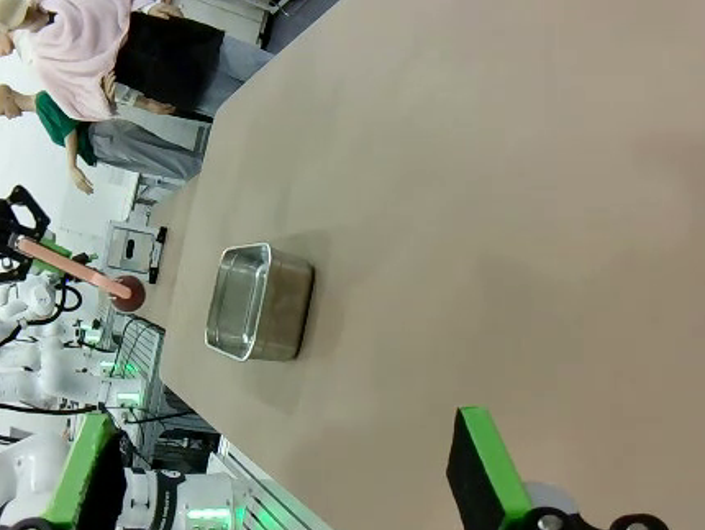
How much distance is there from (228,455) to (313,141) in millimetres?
682

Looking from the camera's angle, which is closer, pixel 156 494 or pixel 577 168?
pixel 577 168

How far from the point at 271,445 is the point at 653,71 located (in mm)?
513

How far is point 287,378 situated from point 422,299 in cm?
23.1

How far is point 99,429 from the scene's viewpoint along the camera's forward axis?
123mm

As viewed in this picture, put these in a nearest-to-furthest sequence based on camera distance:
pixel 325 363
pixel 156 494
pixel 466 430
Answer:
pixel 466 430, pixel 325 363, pixel 156 494

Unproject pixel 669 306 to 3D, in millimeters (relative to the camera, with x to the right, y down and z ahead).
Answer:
(159, 20, 268)

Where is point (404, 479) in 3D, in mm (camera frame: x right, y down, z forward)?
(40, 156, 416)

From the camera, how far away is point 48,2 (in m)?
1.779

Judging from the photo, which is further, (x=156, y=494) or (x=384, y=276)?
(x=156, y=494)

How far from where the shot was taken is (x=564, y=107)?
36.1cm

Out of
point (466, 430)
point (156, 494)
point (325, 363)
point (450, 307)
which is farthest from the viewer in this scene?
point (156, 494)

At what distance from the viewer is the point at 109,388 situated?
2165 mm

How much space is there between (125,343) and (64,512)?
304.6 centimetres

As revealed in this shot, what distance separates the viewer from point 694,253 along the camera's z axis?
26.2 cm

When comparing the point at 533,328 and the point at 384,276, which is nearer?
the point at 533,328

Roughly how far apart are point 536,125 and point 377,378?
0.233 m

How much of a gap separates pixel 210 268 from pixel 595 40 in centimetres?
77.0

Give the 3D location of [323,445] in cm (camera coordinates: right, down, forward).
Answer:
(-2.5, 16.5, 52.7)

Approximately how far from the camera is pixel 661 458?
0.250 meters

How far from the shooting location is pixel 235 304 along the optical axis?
2.451 feet

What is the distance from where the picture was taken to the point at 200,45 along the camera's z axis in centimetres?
212.3

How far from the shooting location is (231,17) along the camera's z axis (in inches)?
150.59
